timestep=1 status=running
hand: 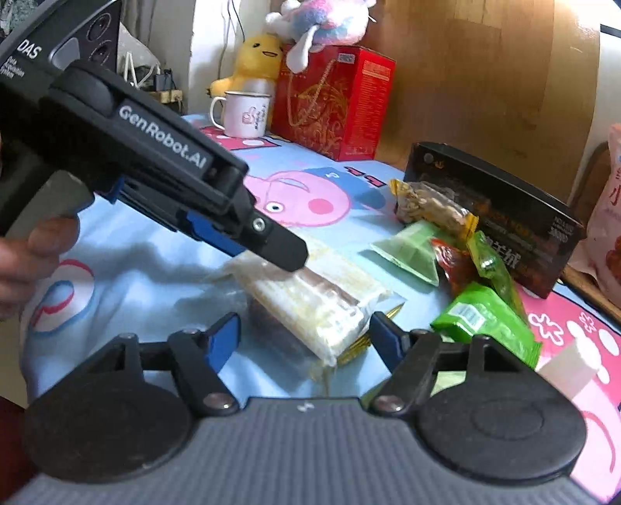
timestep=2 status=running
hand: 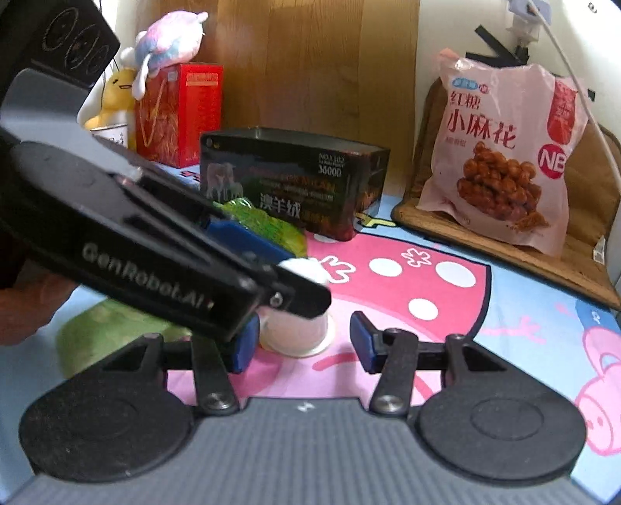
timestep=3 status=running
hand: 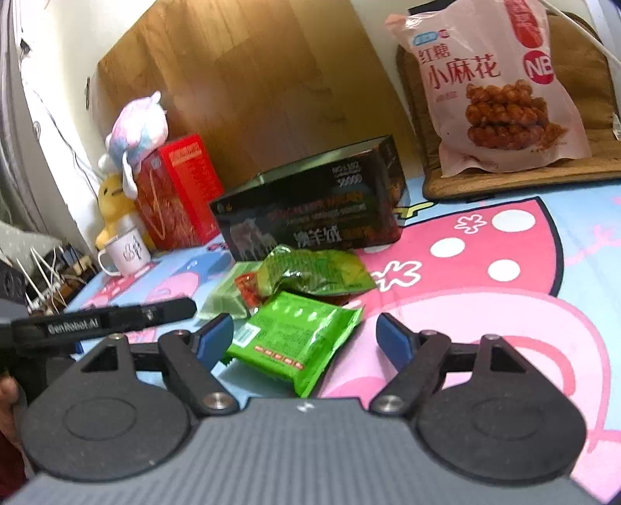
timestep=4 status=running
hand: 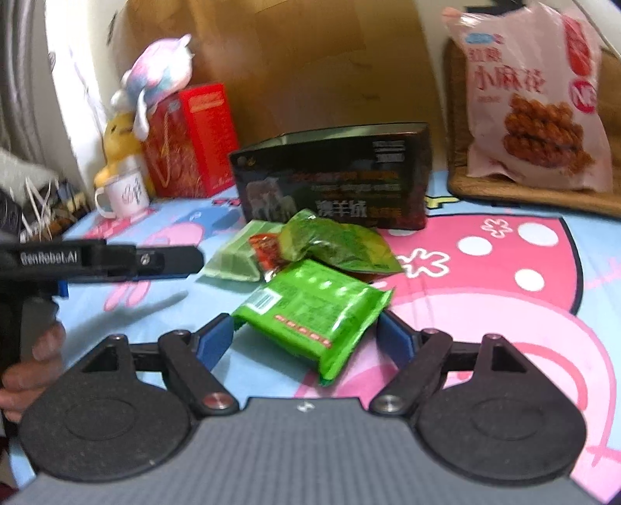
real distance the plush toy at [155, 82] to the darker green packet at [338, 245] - 43cm
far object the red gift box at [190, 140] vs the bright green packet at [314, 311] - the red gift box
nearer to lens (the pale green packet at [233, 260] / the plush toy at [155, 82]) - the pale green packet
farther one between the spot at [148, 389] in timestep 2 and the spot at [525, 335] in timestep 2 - the spot at [525, 335] in timestep 2
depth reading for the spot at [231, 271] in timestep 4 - 21cm
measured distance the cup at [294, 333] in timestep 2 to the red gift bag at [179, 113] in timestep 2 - 43cm
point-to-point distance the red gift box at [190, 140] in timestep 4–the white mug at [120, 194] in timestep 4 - 18cm
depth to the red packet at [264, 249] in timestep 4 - 21cm
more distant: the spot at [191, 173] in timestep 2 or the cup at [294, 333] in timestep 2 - the spot at [191, 173] in timestep 2
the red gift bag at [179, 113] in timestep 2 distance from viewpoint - 41cm
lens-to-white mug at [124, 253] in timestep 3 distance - 49cm
